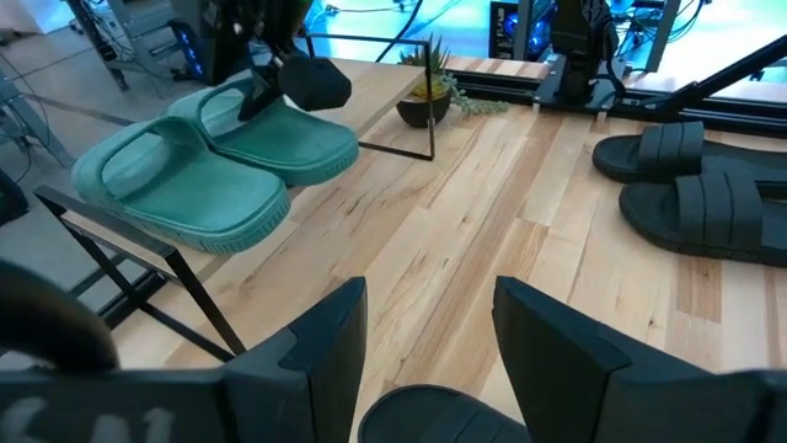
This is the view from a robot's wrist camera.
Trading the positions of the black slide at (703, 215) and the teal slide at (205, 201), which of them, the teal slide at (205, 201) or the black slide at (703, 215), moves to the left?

The black slide

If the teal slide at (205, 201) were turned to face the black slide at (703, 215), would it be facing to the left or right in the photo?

Right

